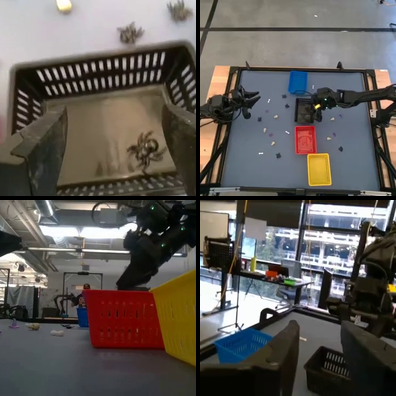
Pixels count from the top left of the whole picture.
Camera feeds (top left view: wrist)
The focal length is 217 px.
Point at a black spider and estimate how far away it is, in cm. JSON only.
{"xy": [146, 149], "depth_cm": 19.2}
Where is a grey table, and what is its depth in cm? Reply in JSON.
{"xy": [47, 34], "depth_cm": 26.4}
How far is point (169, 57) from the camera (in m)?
0.19
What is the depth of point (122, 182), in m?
0.18
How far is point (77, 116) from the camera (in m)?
0.21
